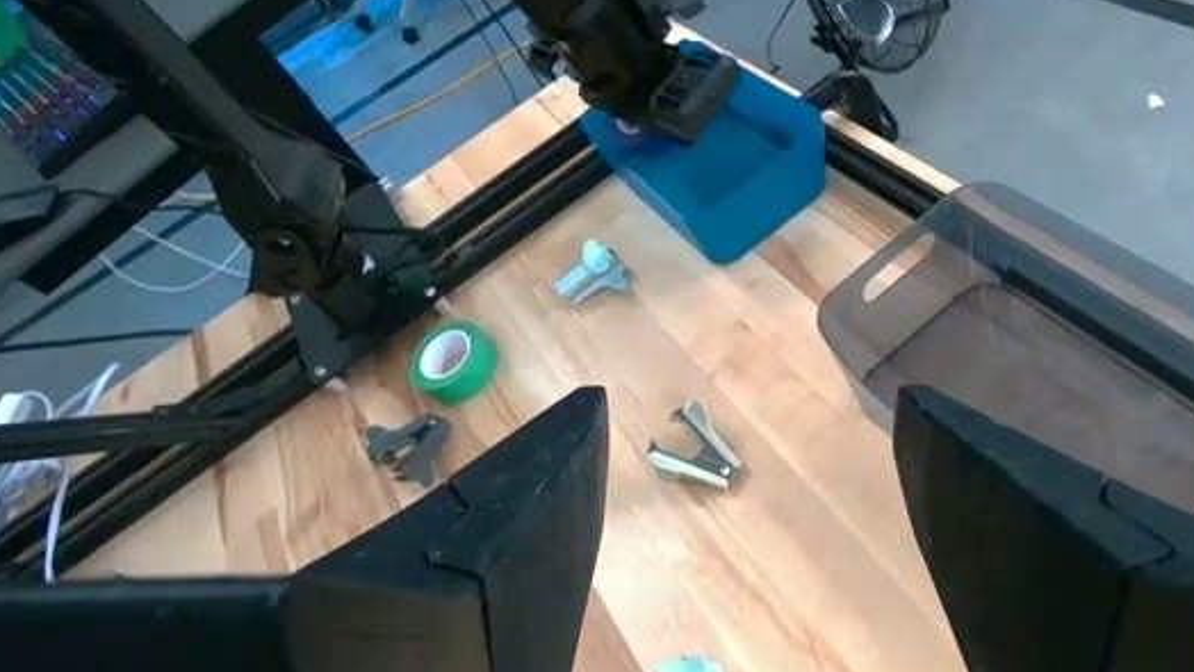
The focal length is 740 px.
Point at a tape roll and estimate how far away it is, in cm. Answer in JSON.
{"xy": [454, 365], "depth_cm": 56.3}
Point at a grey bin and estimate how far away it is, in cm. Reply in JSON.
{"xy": [1001, 310], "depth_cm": 46.2}
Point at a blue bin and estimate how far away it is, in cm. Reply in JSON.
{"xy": [762, 181], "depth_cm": 52.1}
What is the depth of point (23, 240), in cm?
82.7
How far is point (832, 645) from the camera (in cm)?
37.8
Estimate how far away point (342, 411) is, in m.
0.595
